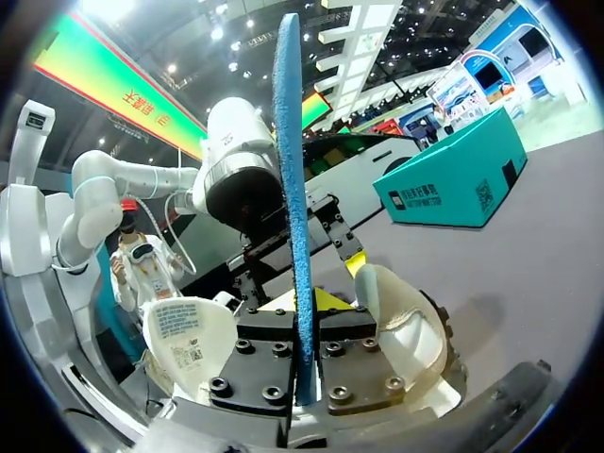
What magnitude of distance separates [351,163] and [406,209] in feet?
7.362

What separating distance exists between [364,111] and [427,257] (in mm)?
7989

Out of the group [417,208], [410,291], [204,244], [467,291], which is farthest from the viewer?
[204,244]

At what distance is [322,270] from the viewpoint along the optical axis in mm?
581

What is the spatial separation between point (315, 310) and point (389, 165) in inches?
112.65

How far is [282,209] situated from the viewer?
20.3 centimetres

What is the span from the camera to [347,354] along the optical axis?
61 mm

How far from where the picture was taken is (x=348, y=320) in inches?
3.02

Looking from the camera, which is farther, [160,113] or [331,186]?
[160,113]

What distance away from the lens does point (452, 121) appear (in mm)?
5097

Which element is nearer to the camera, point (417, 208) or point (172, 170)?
point (417, 208)

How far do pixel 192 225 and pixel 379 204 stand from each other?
2.639 m

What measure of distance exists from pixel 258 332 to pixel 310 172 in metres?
2.702

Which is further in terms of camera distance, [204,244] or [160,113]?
[160,113]

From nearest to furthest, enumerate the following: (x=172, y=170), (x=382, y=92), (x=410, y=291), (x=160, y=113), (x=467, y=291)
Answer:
(x=410, y=291), (x=467, y=291), (x=172, y=170), (x=160, y=113), (x=382, y=92)

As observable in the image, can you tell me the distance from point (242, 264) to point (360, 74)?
854.8cm

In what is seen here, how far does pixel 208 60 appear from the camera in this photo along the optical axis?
368.0cm

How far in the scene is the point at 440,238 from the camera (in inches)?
11.98

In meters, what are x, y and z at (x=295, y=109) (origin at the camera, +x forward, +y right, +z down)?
(0.067, -0.004, -0.041)

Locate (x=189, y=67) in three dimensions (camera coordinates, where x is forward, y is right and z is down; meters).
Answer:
(3.589, -3.209, -4.106)

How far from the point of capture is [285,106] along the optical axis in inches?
2.62

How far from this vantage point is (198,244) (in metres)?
2.509

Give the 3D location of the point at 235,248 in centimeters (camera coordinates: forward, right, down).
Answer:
(251.4, -94.2, 40.9)
